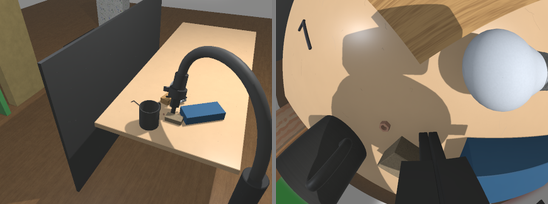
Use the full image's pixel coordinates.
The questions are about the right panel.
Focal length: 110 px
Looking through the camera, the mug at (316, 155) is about 3 inches away.
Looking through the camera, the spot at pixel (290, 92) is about 6 inches away.
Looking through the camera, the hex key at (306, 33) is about 3 inches away.
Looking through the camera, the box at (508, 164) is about 2 inches away.
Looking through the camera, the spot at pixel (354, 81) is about 4 inches away.
